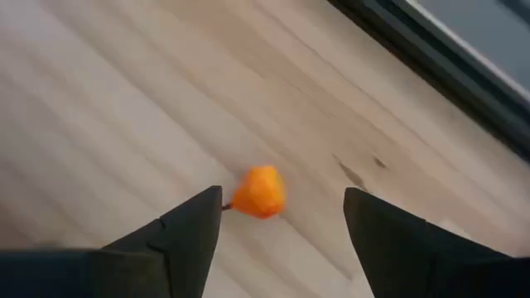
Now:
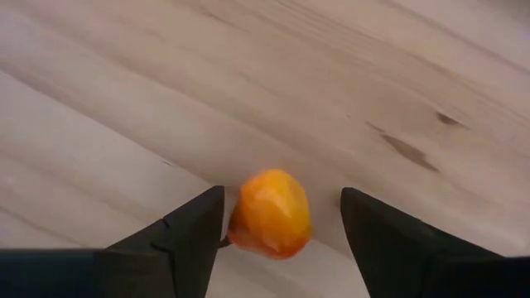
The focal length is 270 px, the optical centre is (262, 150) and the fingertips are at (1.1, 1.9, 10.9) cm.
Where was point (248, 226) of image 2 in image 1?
[246, 196]
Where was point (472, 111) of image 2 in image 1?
[395, 161]
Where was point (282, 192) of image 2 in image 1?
[271, 179]
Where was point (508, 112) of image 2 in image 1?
[415, 166]
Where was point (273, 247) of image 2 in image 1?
[258, 209]
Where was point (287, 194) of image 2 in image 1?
[274, 181]
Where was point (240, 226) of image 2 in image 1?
[241, 194]
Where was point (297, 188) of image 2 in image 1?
[280, 180]
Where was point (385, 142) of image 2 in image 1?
[340, 168]
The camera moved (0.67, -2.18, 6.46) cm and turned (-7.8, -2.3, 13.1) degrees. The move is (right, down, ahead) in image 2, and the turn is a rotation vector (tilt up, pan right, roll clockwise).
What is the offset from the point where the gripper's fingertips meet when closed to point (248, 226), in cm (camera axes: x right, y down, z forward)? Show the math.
In image 1: (246, 196)
Lens distortion: small
Without the rotation = (246, 196) rotated by (7.8, 2.3, -13.1) degrees = (263, 160)
Disparity in y = 160 - 226 = -66 px
Pixels from centre = 160 - 150 = 10 px
Depth = (focal length · move down - pixels from centre · move ahead) / disparity = (270 · (-2.18) - 10 · 6.46) / (-66) = (-588.6 - 64.6) / (-66) = -653.2 / (-66) = 9.9 cm
Right of the camera = (x - centre x) · depth / focal length = (248 - 262) · 9.9 / 270 = -0.5 cm
Down from the camera = (y - centre y) · depth / focal length = (226 - 150) · 9.9 / 270 = 2.8 cm
From the fingertips = (right, down, depth) - fingertips = (-0.5, 2.8, 9.9) - (1.1, 1.9, 10.9) = (-1.6, 0.9, -1.0) cm
Between the fingers? yes
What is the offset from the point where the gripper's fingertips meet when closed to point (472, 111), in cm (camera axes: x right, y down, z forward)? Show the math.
In image 1: (395, 161)
Lens distortion: small
Without the rotation = (395, 161) rotated by (7.8, 2.3, -13.1) degrees = (405, 92)
Disparity in x = 405 - 472 = -67 px
Pixels from centre = 405 - 262 = 143 px
Depth = (focal length · move right - pixels from centre · move ahead) / disparity = (270 · 0.67 - 143 · 6.46) / (-67) = (180.9 - 923.78) / (-67) = -742.88 / (-67) = 11.1 cm
Right of the camera = (x - centre x) · depth / focal length = (472 - 262) · 11.1 / 270 = 8.6 cm
Down from the camera = (y - centre y) · depth / focal length = (111 - 150) · 11.1 / 270 = -1.6 cm
From the fingertips = (right, down, depth) - fingertips = (8.6, -1.6, 11.1) - (1.1, 1.9, 10.9) = (7.5, -3.5, 0.2) cm
Between the fingers? no
